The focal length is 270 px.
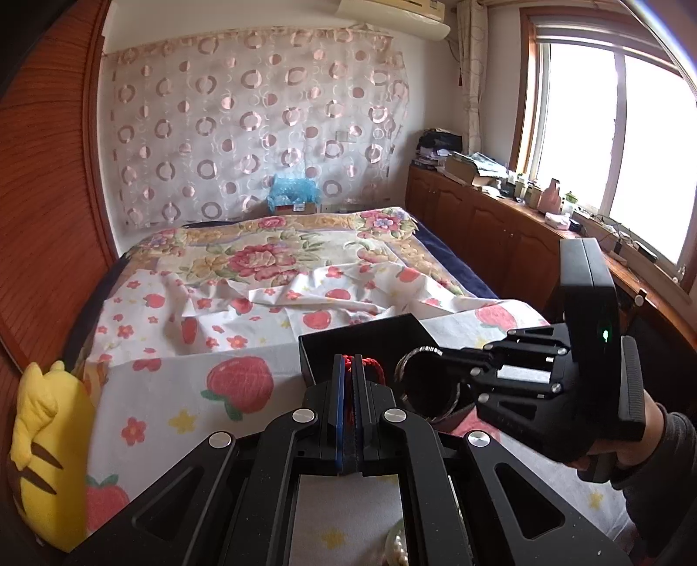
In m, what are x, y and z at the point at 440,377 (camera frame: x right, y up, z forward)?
(0.075, -0.067, 0.203)

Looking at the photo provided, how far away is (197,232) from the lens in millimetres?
1129

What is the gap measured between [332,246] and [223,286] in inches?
19.50

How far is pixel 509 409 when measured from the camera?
5.23 inches

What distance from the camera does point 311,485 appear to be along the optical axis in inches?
7.31

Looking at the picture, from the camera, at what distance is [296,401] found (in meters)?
0.255

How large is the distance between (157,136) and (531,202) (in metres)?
2.546

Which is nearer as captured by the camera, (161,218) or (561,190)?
(561,190)

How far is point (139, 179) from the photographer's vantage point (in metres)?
1.361

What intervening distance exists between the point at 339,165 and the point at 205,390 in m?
1.971

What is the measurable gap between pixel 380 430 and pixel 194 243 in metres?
1.256

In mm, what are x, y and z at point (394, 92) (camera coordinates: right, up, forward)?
(357, 1576, 1611)

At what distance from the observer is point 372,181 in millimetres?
2020

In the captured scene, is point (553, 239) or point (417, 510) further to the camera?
point (553, 239)

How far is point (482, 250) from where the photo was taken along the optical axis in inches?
59.83

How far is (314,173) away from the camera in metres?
1.881

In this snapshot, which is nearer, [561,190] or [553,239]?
[553,239]
